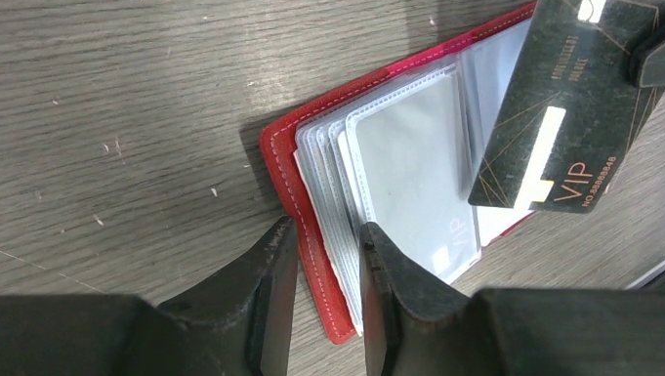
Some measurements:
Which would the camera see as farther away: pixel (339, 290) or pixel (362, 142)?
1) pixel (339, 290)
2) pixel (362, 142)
1)
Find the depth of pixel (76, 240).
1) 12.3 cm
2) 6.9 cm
1)
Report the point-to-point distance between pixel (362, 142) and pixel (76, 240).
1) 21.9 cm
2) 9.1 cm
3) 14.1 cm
2)
